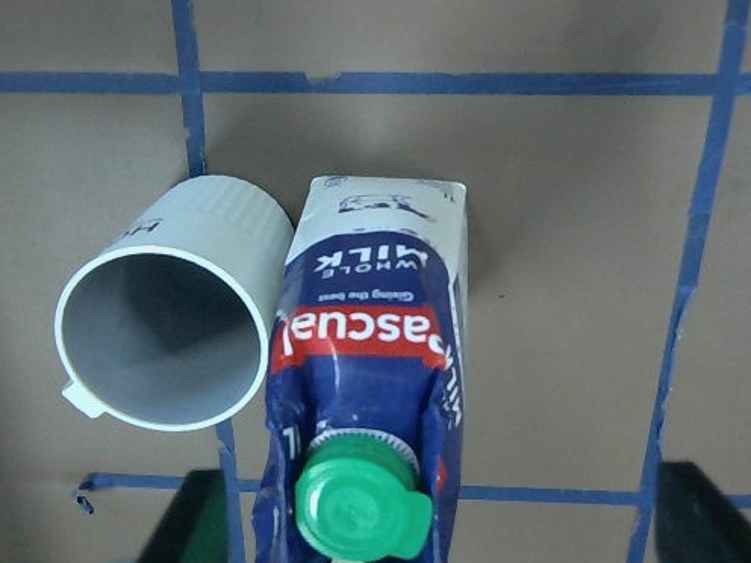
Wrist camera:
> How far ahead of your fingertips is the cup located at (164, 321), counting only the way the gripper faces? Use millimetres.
186
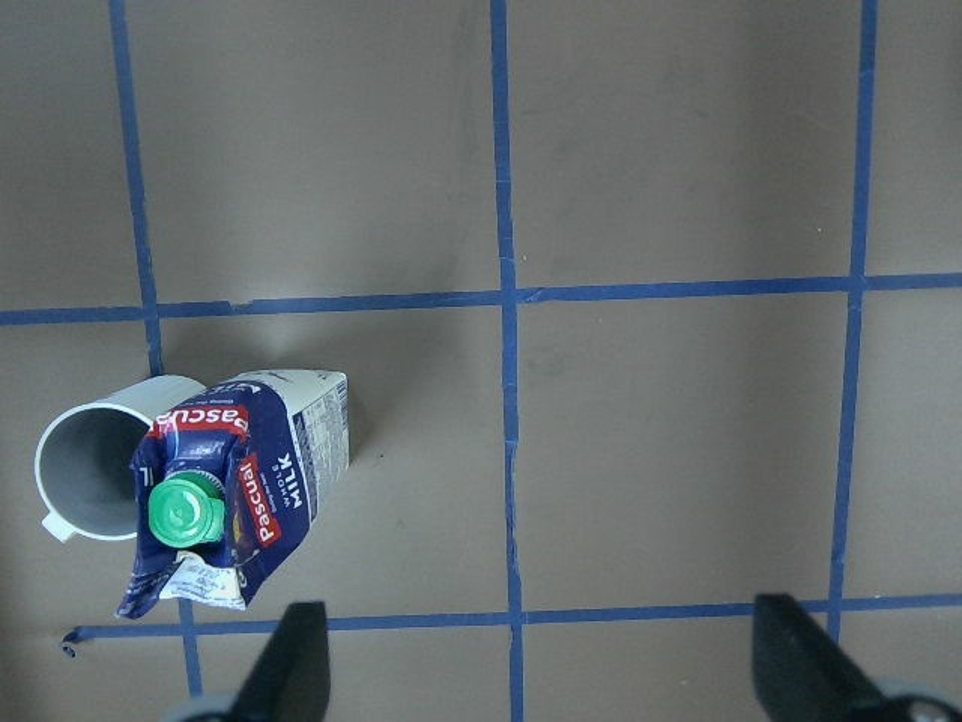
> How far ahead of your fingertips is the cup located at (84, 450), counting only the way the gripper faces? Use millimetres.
277
